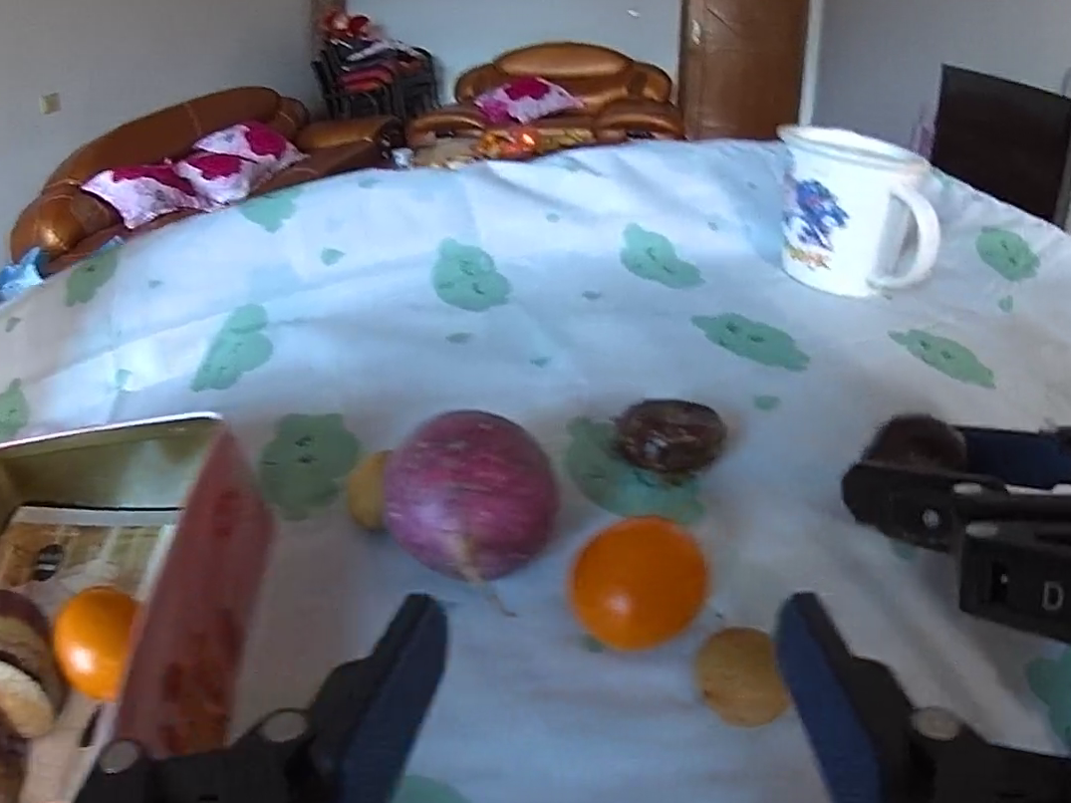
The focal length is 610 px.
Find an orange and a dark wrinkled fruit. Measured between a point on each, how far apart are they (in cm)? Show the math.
Orange: pixel (637, 583), depth: about 15.5 cm
Dark wrinkled fruit: pixel (675, 438), depth: about 20.9 cm
Offset in the image plane: about 4.1 cm
Depth offset = 20.9 - 15.5 = 5.4 cm
Straight-line distance = sqrt(offset in the image plane^2 + depth offset^2) = sqrt(4.1^2 + 5.4^2) = 6.8 cm
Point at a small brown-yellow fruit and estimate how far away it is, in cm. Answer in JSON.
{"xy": [736, 669], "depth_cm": 13.8}
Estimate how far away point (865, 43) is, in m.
2.649
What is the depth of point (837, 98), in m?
3.214
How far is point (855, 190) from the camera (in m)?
0.316
